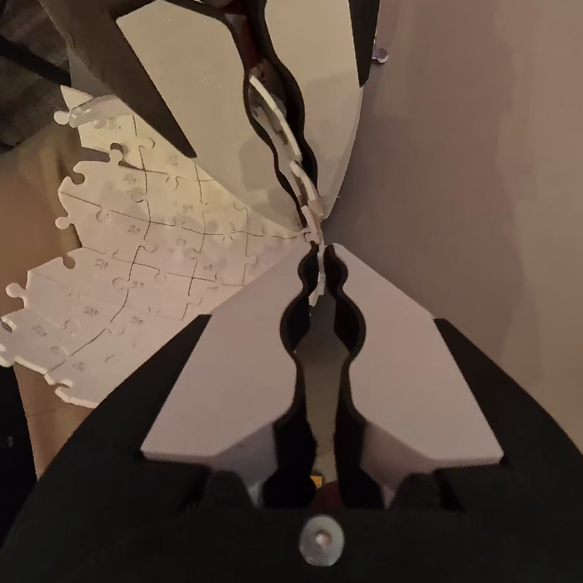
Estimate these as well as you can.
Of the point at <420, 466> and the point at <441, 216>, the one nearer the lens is the point at <420, 466>.
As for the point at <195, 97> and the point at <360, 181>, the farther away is the point at <360, 181>.
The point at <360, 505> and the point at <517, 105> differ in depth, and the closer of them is the point at <517, 105>.
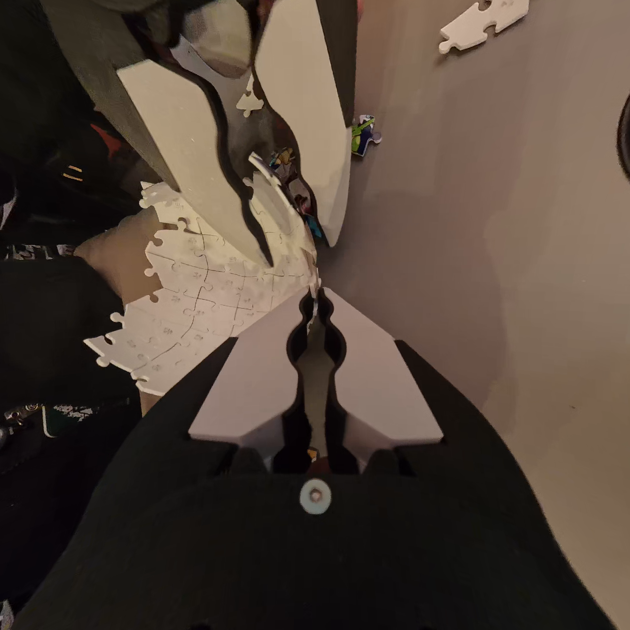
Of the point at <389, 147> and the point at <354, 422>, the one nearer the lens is the point at <354, 422>.
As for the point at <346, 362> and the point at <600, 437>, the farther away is the point at <600, 437>.
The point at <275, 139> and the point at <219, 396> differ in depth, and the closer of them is the point at <219, 396>.
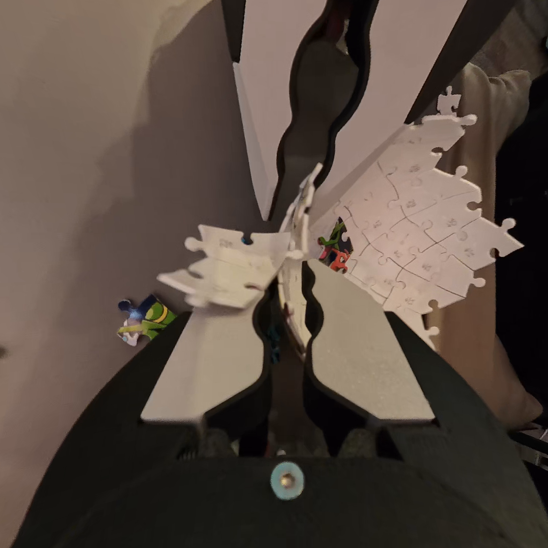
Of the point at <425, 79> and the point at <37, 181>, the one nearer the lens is the point at <425, 79>.
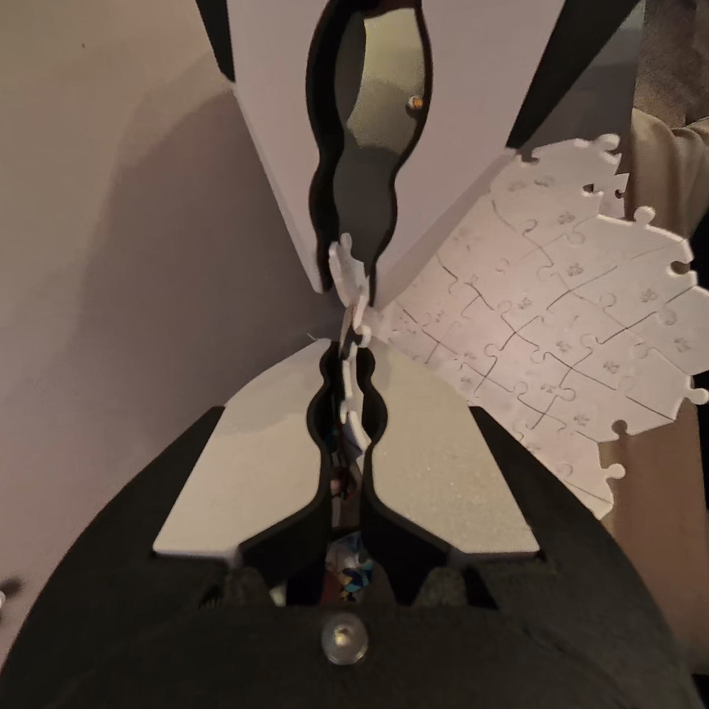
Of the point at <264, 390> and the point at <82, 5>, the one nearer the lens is the point at <264, 390>.
